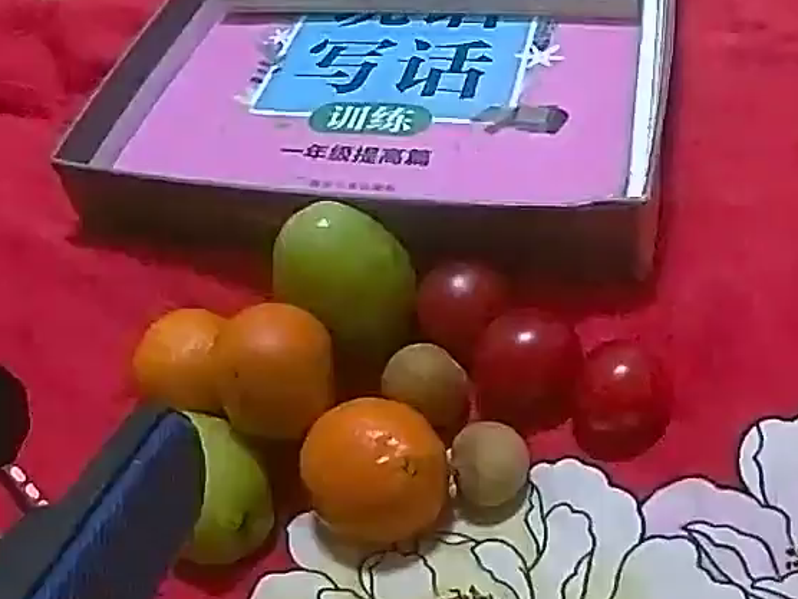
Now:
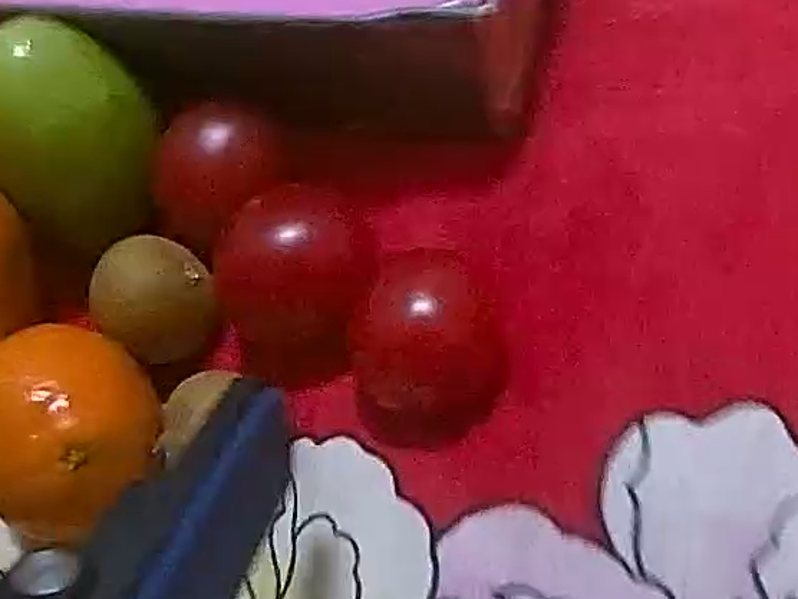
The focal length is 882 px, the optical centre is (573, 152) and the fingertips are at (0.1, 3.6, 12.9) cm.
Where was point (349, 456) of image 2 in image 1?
[574, 468]
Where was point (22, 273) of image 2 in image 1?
[328, 369]
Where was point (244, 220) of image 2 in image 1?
[493, 330]
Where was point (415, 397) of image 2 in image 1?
[625, 422]
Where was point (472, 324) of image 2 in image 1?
[652, 379]
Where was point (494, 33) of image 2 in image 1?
[644, 214]
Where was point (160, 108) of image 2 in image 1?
[416, 264]
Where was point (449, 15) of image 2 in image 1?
[622, 202]
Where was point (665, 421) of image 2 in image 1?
[771, 423]
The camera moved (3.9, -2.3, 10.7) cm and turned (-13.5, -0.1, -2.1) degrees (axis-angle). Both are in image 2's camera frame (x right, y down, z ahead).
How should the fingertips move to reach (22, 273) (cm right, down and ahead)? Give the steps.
In image 1: (328, 369)
Lens distortion: too large to triangulate
Estimated depth ≈ 15.0 cm
Right of the camera ≈ -11.0 cm
Down from the camera ≈ 2.4 cm
Offset = (right, down, depth) - fingertips = (-11.0, 2.4, 15.0) - (0.1, 3.6, 12.9) = (-11.1, -1.2, 2.1) cm
If I closed now, would that point be between the fingertips? no
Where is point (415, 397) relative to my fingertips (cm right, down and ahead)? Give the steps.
In image 1: (625, 422)
Lens distortion: small
Corrected for the turn = (625, 422) rotated by (13.5, 0.1, 2.1) degrees = (619, 208)
Parallax in x = 619 - 415 = 204 px
Pixels from centre = 619 - 573 = 46 px
Depth = (focal length × move right - pixels from centre × move ahead) / parallax = (882 × 3.9 - 46 × 10.7) / 204 = (3439.8 - 492.2) / 204 = 2947.6 / 204 = 14.4 cm
Right of the camera ≈ -2.7 cm
Down from the camera ≈ 4.2 cm
Offset = (right, down, depth) - fingertips = (-2.7, 4.2, 14.4) - (0.1, 3.6, 12.9) = (-2.8, 0.6, 1.5) cm
If I closed now, would that point be between the fingertips? maybe
